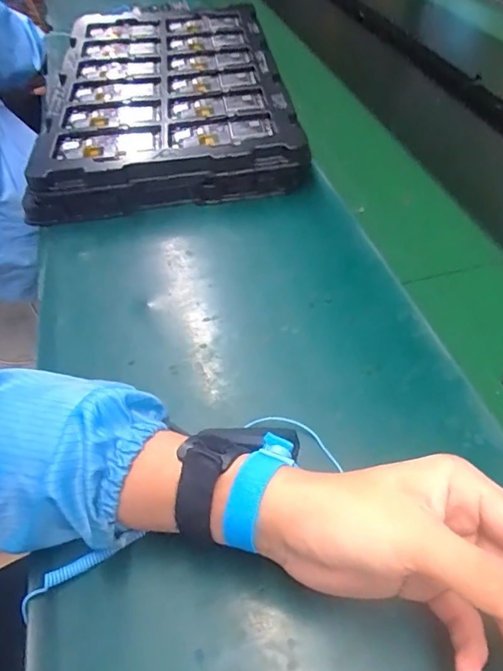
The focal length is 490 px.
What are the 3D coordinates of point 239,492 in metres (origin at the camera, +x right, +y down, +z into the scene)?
(-0.007, 0.092, 0.285)

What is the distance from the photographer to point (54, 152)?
61.1 centimetres

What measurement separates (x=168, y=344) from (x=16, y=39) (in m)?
0.820

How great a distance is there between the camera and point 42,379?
36.4cm

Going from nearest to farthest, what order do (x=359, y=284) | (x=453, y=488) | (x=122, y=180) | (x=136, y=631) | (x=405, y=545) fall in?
(x=405, y=545), (x=453, y=488), (x=136, y=631), (x=359, y=284), (x=122, y=180)

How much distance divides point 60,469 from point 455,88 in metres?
0.878

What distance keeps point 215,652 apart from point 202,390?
7.70 inches

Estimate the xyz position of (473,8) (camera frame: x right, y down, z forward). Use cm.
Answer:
(64.4, -94.5, 145.9)

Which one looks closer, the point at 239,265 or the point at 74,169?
the point at 239,265

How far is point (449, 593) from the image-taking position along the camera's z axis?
0.868ft

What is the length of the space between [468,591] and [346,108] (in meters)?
0.720

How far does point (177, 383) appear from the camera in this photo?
0.429 metres

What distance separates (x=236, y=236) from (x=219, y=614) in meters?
0.387

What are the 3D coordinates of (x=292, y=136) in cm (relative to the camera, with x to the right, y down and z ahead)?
(4.9, -23.6, 59.5)

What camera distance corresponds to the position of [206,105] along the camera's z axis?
0.718 meters

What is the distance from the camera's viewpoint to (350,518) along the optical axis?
9.30 inches

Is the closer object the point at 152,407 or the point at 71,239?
the point at 152,407

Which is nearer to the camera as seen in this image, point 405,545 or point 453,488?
point 405,545

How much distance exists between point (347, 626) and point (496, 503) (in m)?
0.129

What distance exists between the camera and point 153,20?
0.937m

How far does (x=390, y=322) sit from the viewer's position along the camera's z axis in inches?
18.14

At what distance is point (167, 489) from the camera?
306 millimetres

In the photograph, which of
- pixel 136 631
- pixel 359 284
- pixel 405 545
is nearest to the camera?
pixel 405 545
